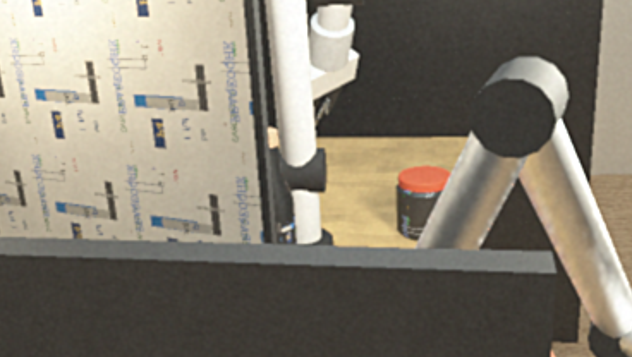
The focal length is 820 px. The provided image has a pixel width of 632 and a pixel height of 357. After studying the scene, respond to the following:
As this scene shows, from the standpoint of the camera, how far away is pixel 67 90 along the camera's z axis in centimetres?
75.3

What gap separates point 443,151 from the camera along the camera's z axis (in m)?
1.621

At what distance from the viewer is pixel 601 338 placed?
2.524 ft

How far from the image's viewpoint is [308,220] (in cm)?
116.7

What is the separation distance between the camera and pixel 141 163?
0.747 meters

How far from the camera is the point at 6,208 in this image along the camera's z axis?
2.773 ft

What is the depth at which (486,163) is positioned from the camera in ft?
1.824

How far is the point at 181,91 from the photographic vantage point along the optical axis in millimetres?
701

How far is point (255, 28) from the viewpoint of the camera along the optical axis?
65.2 cm
